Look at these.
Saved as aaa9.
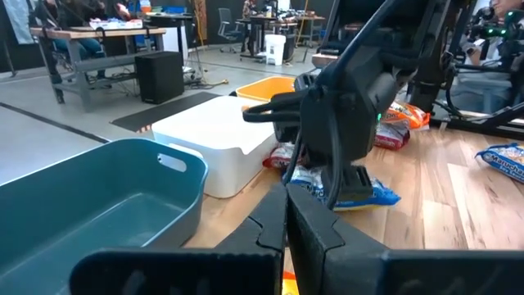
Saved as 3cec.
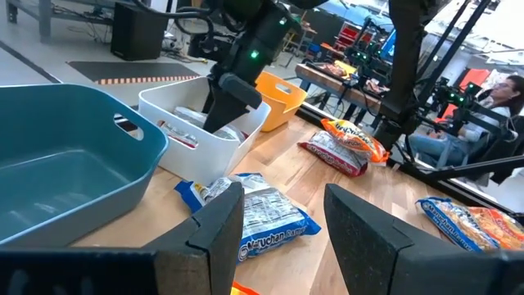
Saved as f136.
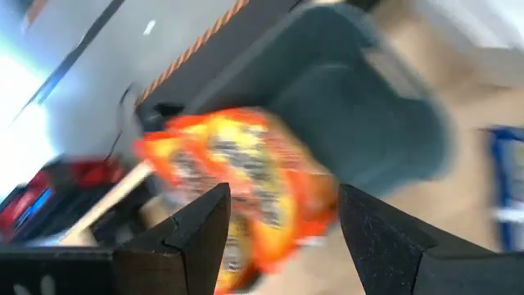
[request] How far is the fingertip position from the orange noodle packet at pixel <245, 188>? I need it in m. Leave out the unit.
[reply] 0.070
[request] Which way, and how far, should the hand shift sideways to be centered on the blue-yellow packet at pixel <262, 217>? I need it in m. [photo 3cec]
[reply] left 0.012
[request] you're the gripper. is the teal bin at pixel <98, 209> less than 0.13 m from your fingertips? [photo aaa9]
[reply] no
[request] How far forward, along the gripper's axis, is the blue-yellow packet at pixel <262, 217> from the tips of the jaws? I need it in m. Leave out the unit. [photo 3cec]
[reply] 0.142
